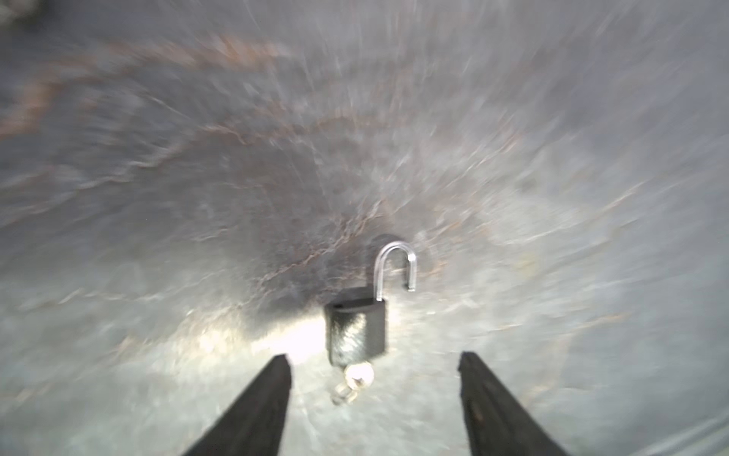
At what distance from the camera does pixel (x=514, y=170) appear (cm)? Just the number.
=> 16.8
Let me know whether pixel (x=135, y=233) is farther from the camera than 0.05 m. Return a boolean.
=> true
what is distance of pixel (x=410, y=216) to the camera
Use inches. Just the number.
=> 5.9
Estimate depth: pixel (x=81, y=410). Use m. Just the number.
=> 0.112
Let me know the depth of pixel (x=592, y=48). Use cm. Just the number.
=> 17.7
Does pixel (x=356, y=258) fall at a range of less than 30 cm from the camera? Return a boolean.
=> true
